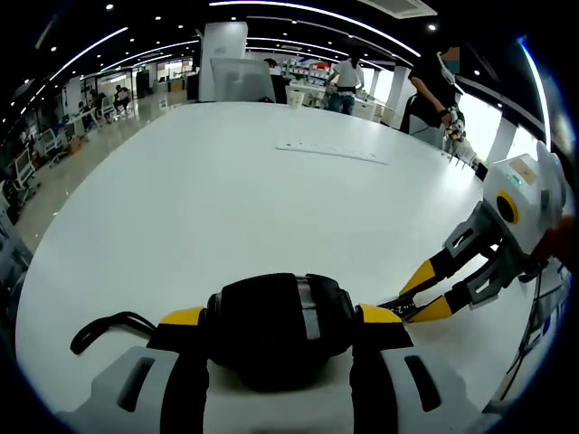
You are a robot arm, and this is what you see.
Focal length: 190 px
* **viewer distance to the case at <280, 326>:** 69 mm.
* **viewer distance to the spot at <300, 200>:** 276 mm.
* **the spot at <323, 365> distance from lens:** 123 mm.
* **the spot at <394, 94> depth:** 4237 mm.
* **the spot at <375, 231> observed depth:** 249 mm.
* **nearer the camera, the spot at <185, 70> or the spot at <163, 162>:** The spot at <163, 162>.
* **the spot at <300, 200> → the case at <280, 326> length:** 221 mm.
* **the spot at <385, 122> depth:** 4587 mm.
